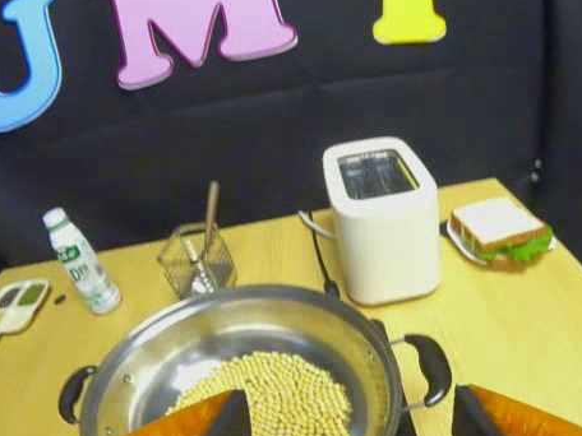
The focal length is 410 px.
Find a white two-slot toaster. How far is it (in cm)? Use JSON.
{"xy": [382, 219], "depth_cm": 44.0}
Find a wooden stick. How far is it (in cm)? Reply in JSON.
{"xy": [212, 204], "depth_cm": 59.1}
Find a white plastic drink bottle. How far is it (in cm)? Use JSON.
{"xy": [82, 263], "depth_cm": 53.3}
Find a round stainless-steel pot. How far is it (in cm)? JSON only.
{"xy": [241, 362], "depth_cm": 38.8}
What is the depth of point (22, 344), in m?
0.511
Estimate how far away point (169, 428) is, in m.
0.107
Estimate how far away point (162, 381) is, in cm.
36.8
